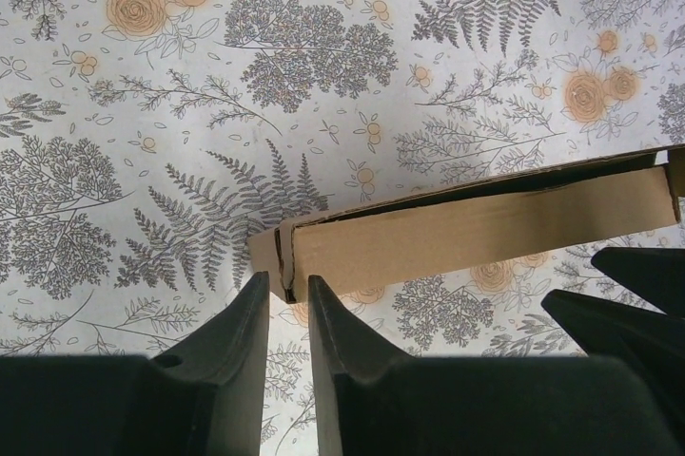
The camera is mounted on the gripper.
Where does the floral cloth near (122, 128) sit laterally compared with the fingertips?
left 11.6 centimetres
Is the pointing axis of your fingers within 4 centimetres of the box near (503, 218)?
no
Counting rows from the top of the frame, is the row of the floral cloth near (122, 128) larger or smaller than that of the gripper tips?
smaller
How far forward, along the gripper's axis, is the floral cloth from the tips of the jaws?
approximately 14.9 centimetres
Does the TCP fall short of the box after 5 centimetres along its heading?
no
